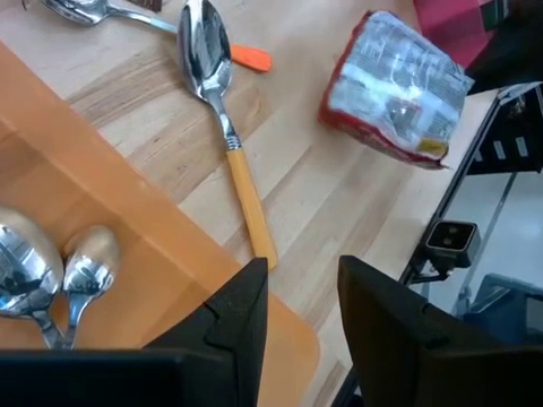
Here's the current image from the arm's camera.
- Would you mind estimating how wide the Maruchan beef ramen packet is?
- 10.8 centimeters
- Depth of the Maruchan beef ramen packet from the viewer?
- 29.1 centimeters
